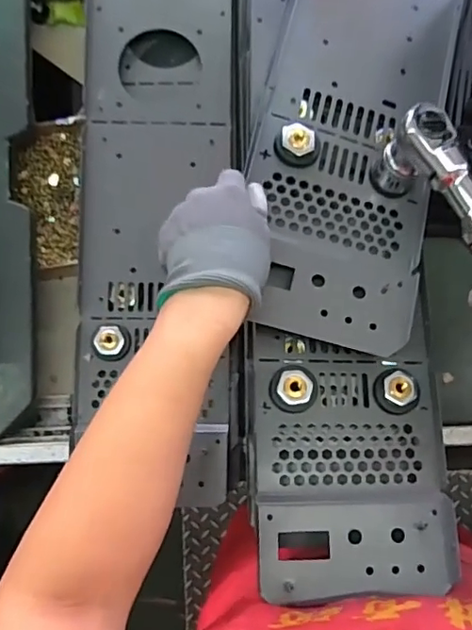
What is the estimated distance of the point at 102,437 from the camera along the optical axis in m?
0.331

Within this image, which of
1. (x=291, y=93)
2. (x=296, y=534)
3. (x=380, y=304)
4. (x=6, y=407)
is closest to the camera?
(x=296, y=534)

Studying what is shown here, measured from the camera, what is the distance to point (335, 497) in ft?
1.360

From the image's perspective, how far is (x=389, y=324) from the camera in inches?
16.98

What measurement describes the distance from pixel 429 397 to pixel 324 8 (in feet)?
1.196

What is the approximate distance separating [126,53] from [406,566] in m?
0.586

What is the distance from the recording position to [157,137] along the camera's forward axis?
62.1 cm

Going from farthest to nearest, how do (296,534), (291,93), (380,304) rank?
1. (291,93)
2. (380,304)
3. (296,534)

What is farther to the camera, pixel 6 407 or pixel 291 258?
pixel 6 407

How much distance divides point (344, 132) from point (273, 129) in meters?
0.064

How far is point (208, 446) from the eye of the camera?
536mm

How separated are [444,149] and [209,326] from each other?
0.219m

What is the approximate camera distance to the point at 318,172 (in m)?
0.486

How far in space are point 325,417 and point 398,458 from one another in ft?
0.224

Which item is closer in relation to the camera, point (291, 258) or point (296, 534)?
point (296, 534)

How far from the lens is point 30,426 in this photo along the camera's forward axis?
68.4cm

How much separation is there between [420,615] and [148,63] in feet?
1.985

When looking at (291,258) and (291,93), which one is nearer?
(291,258)

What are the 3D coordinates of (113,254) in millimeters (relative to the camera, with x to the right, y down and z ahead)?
(-123, -58, 596)

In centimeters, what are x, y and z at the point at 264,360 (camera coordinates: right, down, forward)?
(2.5, 4.0, 45.4)

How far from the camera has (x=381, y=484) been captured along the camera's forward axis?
1.390ft

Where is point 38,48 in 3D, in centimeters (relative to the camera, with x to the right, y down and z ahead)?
(-24.0, -32.3, 75.4)

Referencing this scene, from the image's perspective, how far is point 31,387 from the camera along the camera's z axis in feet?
2.075
